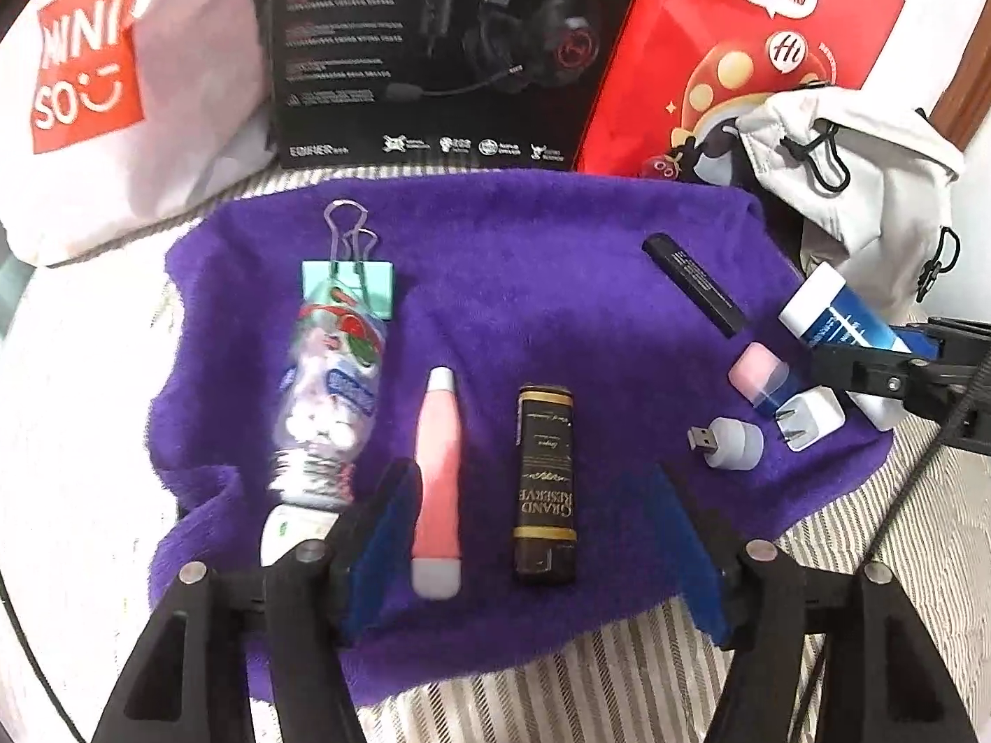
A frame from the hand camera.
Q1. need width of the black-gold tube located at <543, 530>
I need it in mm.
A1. 20 millimeters

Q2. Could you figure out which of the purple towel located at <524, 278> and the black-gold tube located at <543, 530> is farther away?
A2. the purple towel

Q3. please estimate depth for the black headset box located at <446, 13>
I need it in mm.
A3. 180 millimeters

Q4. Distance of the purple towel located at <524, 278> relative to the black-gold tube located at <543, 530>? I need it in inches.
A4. 5.1 inches

